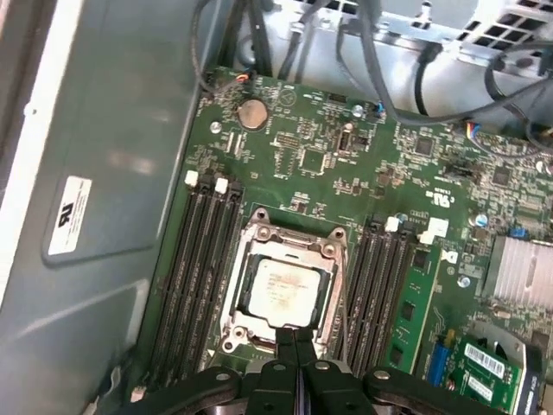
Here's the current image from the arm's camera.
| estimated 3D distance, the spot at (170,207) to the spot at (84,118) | 12.1 cm |
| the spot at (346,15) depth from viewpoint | 25.0 cm |
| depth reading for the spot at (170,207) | 24.1 cm |
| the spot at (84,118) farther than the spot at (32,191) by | 3.2 cm |
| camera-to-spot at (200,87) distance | 24.0 cm |
